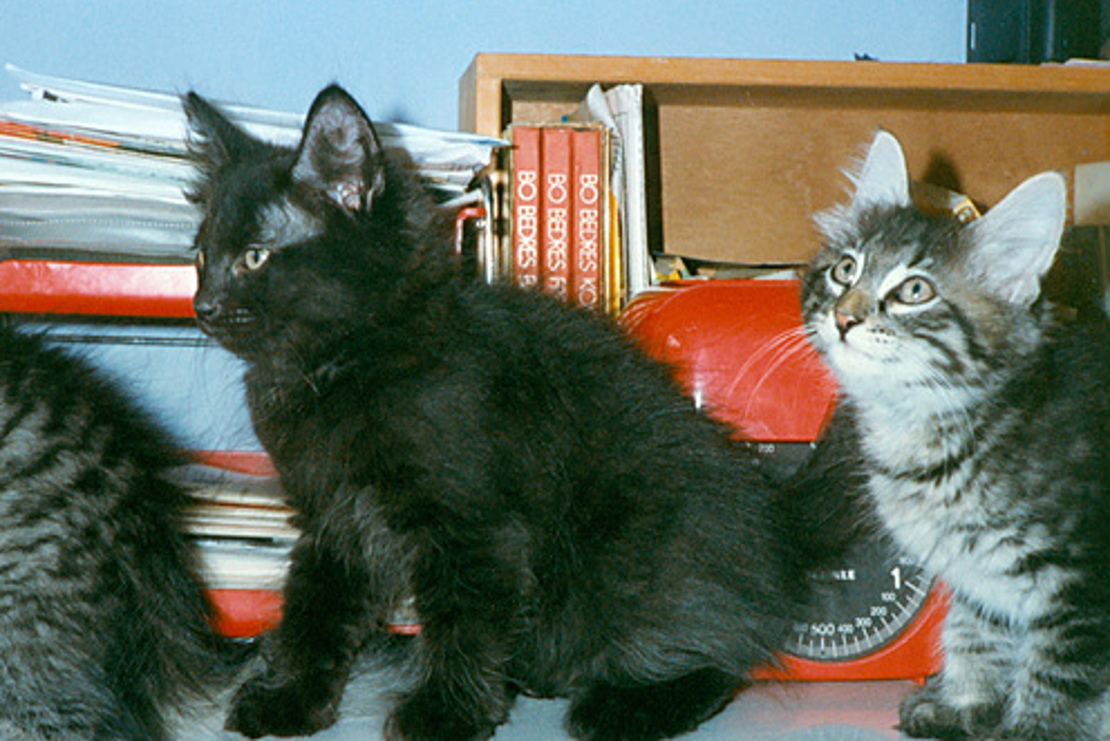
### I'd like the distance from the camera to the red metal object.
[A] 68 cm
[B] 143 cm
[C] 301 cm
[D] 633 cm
[A]

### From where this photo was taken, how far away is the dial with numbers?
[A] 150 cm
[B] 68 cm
[B]

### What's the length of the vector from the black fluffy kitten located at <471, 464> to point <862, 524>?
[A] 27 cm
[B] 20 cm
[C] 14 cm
[B]

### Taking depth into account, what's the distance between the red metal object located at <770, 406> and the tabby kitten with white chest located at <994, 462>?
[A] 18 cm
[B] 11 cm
[B]

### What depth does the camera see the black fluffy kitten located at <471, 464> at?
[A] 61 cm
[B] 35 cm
[A]

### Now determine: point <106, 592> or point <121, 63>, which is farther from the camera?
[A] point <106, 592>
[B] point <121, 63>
[B]

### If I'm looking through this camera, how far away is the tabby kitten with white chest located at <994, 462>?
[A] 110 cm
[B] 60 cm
[B]

